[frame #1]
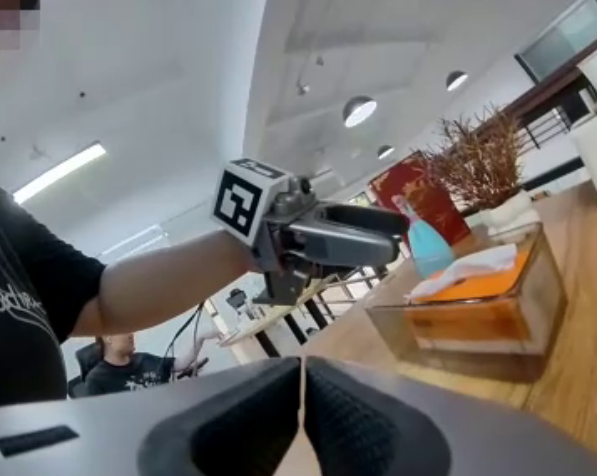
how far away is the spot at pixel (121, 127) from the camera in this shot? 2.75 m
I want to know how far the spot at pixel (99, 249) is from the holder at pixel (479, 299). 4.09 m
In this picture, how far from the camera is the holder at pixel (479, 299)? 0.20 m
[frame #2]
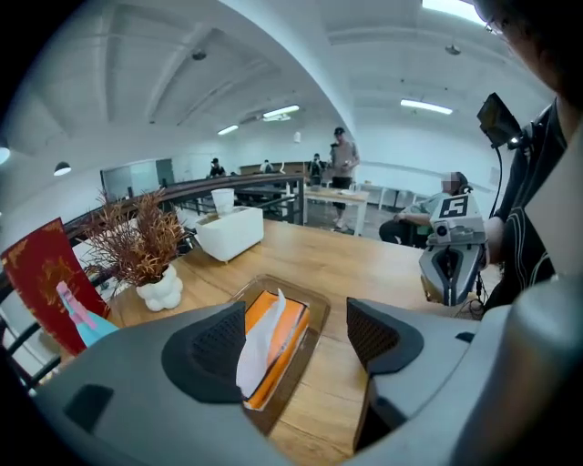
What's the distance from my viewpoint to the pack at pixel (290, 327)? 0.17 m
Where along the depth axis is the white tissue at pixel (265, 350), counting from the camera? 0.13 m
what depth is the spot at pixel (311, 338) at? 0.22 m
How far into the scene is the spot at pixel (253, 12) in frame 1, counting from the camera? 1.18 m
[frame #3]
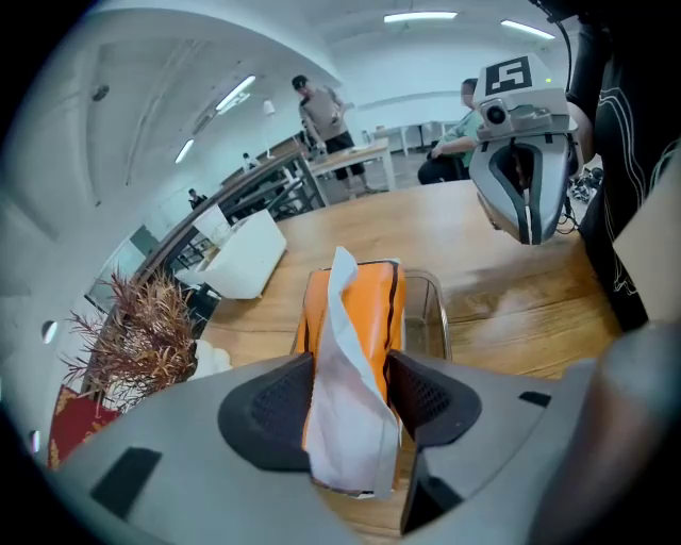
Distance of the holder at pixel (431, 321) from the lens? 0.21 m
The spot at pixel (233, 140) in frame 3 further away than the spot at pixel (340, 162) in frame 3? yes
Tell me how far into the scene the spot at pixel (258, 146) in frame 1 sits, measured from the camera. 2.54 m
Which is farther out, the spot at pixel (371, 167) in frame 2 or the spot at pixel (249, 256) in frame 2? the spot at pixel (371, 167) in frame 2
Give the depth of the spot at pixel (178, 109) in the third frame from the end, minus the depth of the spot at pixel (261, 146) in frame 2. -1.62 m
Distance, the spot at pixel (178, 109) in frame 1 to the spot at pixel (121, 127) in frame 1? 0.81 m
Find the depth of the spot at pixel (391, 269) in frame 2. 0.38 m
